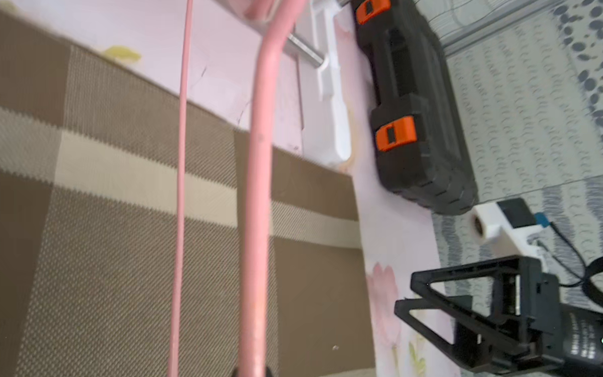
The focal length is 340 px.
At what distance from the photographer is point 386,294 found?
0.472 metres

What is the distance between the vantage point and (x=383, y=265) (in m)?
0.483

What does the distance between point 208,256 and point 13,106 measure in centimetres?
14.6

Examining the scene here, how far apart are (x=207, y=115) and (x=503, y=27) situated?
73.2 centimetres

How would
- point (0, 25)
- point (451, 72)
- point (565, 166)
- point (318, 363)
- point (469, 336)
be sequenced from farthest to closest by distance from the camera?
1. point (451, 72)
2. point (565, 166)
3. point (469, 336)
4. point (318, 363)
5. point (0, 25)

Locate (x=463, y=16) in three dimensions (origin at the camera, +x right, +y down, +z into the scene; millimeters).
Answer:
(328, -334, 767)

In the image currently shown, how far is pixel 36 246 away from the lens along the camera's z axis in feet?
0.504

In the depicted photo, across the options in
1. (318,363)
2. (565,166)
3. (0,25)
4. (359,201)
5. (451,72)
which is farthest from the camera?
(451,72)

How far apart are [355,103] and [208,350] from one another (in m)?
0.427

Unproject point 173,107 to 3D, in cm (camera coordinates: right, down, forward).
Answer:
(-10.1, -5.9, 25.2)

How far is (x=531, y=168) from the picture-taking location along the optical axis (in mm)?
689

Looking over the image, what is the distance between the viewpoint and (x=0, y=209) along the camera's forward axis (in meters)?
0.145

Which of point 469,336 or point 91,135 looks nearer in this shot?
point 91,135

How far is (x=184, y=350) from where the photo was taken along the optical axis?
0.204 metres

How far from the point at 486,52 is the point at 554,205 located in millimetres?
331

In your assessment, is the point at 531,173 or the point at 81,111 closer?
the point at 81,111

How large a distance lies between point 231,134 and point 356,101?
30.9 cm

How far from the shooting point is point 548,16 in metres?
0.736

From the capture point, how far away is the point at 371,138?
0.564 metres

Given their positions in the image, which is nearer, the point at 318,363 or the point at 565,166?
the point at 318,363

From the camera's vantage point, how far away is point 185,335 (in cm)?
20.8

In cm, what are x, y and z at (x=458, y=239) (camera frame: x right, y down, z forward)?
(30.6, 9.6, 73.0)

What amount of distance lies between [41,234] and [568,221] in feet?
2.460
